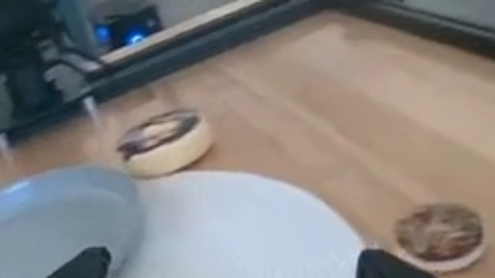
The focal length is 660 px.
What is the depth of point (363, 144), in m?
0.483
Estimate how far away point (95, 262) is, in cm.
9.8
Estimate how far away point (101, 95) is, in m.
0.756
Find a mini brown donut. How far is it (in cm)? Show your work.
Location: (443, 228)
Edge pixels: (397, 238), (483, 238)
Size in pixels = 483 - 397 = 86 px
Physical size ~ 4.4 cm
Distance from the camera = focal length * physical size / size in pixels = 660 * 4.4 / 86 = 33.8 cm
